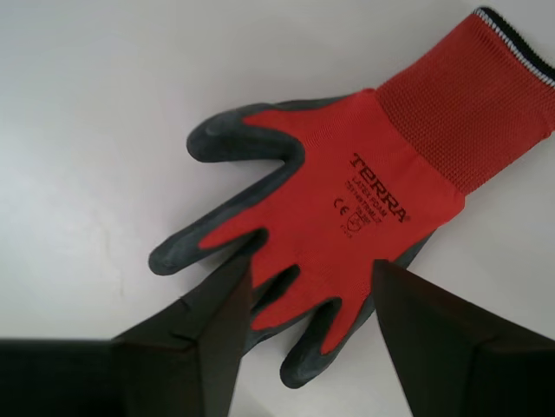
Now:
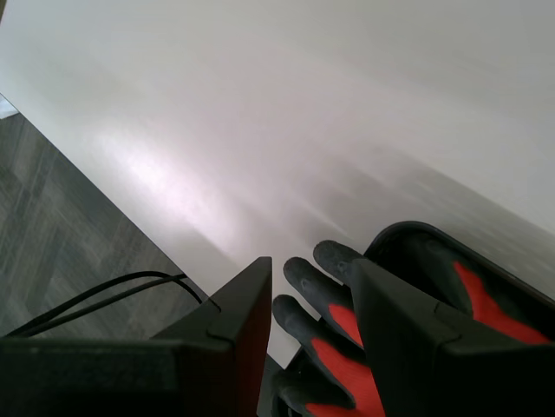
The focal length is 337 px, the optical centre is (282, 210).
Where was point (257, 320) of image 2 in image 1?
on the gripper
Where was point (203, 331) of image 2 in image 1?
on the gripper
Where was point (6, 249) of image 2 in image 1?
out of view
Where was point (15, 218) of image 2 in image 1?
out of view
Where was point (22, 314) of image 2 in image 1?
out of view
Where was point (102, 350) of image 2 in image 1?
on the gripper
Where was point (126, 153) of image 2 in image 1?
out of view
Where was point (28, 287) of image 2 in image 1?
out of view
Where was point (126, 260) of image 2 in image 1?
out of view
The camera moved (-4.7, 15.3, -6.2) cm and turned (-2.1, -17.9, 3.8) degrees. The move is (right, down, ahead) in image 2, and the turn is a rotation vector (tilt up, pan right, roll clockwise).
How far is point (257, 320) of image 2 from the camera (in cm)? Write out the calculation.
Same point in image 1: it moves with the camera, so can't triangulate
Estimated depth ≈ 7.5 cm
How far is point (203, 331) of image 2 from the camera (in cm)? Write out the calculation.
Same point in image 1: it moves with the camera, so can't triangulate
Estimated depth ≈ 6.0 cm
